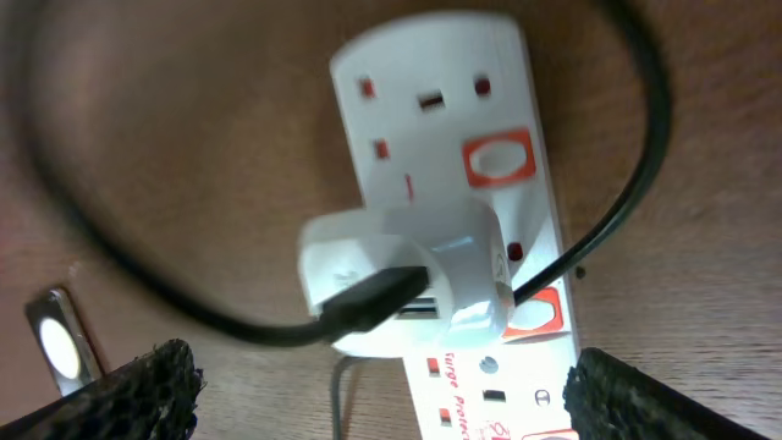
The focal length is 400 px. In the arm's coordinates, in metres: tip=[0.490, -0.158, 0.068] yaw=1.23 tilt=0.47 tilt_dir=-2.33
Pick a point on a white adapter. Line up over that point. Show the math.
White adapter: pixel (441, 236)
Spot straight below the gripper: (418, 323)
Gap right in the image: about 0.005 m
Gap up in the image: about 0.026 m
Image right, in the arm's axes = (cos(yaw), sin(yaw)) = (cos(1.23), sin(1.23)) = (0.334, 0.942)
Image up, in the arm's axes = (-sin(yaw), cos(yaw)) = (-0.942, 0.334)
Move = gap right * image right + gap up * image up = 0.005 * (0.334, 0.942) + 0.026 * (-0.942, 0.334) = (-0.023, 0.013) m
Target = tip + move = (0.490, -0.158) + (-0.023, 0.013) = (0.467, -0.145) m
Distance to move = sqrt((-0.023)^2 + 0.013^2) = 0.026 m
Lined up before moving (within 0.02 m)? 0.026 >= 0.02, so no
